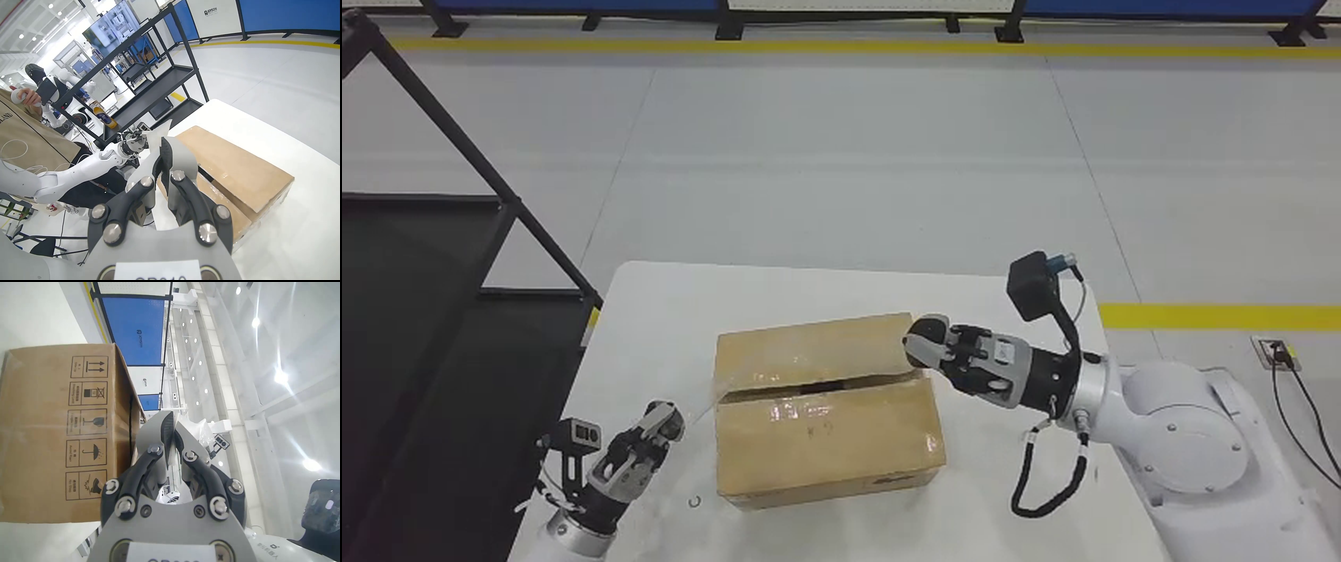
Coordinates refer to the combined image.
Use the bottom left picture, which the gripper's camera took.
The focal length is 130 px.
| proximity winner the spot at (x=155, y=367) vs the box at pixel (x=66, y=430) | box at pixel (x=66, y=430) |
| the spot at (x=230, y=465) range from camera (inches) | 216.5 |
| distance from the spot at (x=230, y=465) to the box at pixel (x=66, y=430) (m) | 6.257 |
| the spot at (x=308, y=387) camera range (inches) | 121.8 |
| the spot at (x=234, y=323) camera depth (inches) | 197.4 |
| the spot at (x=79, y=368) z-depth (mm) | 165 |
